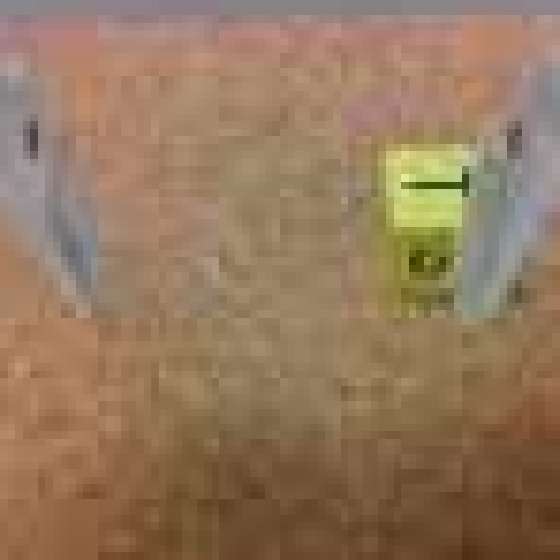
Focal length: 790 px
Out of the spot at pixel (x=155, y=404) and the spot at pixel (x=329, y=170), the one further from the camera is the spot at pixel (x=329, y=170).
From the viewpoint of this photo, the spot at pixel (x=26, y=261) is 27 centimeters away.
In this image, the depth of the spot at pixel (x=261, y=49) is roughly 34 centimeters.
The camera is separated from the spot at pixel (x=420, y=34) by 34 centimeters.
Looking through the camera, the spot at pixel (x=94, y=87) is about 32 centimeters away.
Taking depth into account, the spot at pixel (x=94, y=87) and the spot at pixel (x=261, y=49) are 7 centimeters apart.
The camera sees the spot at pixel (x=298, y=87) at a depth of 32 centimeters.
